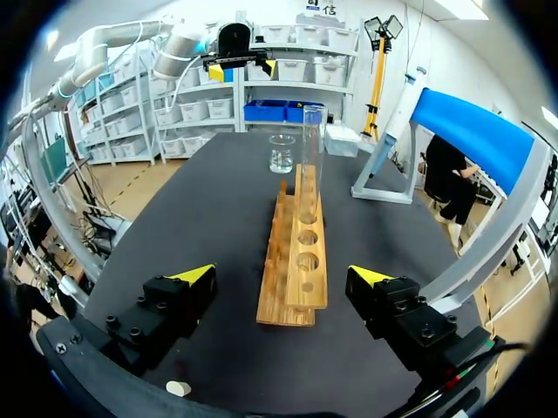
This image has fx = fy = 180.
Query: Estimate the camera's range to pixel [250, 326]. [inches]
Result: Close to 7.1 inches.
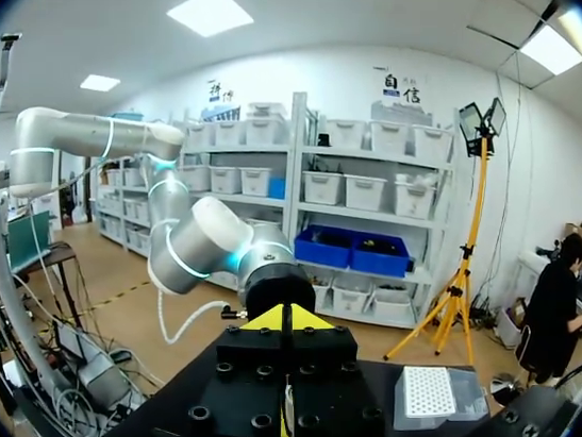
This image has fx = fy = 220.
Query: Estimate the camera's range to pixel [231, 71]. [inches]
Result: Close to 87.8 inches.
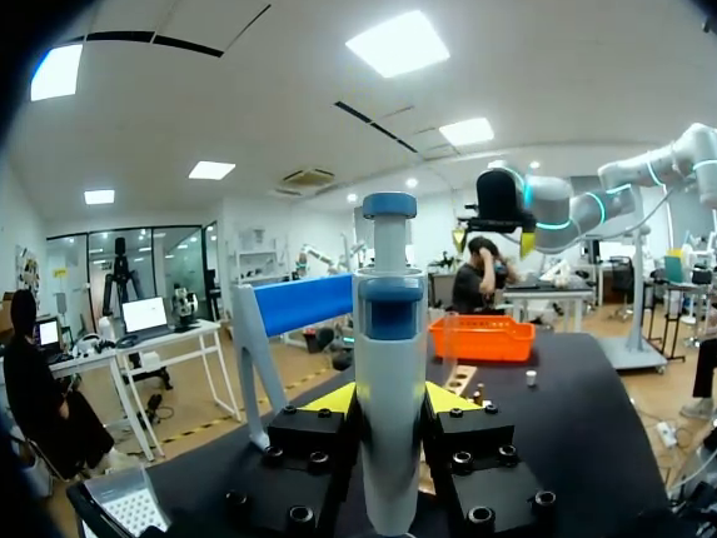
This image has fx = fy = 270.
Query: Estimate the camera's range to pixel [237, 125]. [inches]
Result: Close to 92.6 inches.
